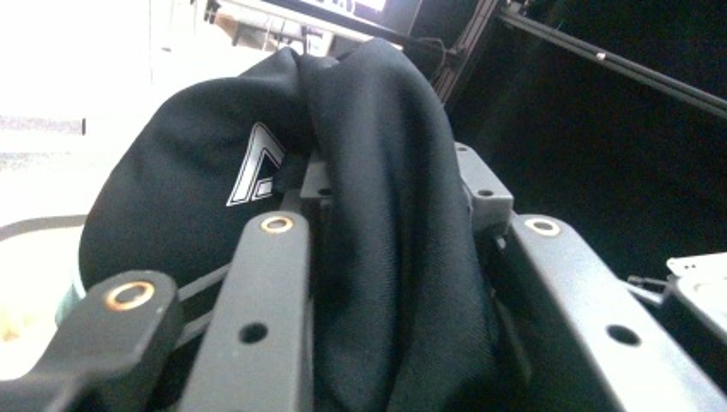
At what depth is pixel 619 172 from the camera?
1.342 meters

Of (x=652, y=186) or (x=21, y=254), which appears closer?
(x=21, y=254)

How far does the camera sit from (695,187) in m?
1.216

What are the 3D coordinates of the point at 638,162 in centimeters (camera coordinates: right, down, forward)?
(96.9, -15.6, 130.1)

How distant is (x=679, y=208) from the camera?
4.098 feet

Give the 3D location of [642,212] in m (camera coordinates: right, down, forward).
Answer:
(0.989, 0.020, 1.312)

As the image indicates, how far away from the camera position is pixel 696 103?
1159 millimetres

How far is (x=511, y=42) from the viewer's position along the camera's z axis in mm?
1524

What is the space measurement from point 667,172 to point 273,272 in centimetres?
159.0

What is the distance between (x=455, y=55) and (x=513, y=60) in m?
0.243

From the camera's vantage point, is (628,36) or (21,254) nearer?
(21,254)

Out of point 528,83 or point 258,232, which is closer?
point 258,232

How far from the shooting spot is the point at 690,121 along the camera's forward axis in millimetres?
1194

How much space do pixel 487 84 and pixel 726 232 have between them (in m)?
0.975

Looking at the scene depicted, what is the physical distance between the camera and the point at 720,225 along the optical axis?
1.194m

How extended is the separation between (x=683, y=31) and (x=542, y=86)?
1.419 feet

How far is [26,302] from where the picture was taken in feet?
0.823

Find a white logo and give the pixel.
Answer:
[256,175]

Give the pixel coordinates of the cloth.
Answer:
[378, 213]
